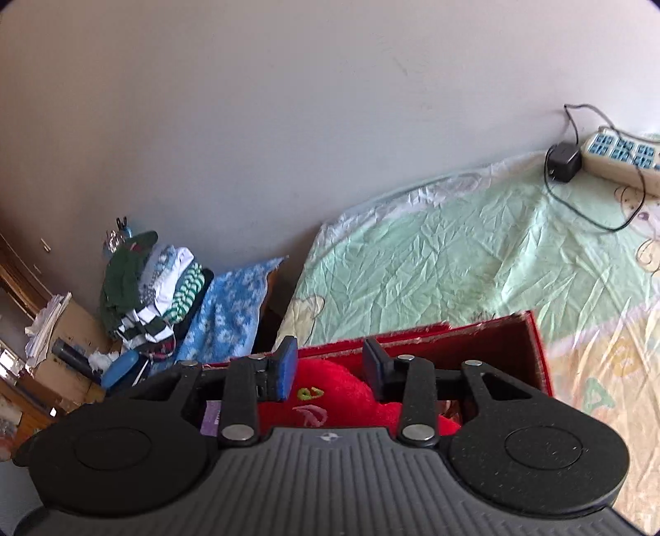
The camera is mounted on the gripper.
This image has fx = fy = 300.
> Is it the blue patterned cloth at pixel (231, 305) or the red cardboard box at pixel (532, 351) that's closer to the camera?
The red cardboard box
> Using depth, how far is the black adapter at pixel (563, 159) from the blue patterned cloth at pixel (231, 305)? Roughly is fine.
Around 65 cm
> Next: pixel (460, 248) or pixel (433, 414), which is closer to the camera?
Pixel (433, 414)
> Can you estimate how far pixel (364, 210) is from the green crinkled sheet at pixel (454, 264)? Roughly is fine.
Around 24 cm
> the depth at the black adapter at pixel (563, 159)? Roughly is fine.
Around 34 cm
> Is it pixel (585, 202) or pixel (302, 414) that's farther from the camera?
Pixel (585, 202)
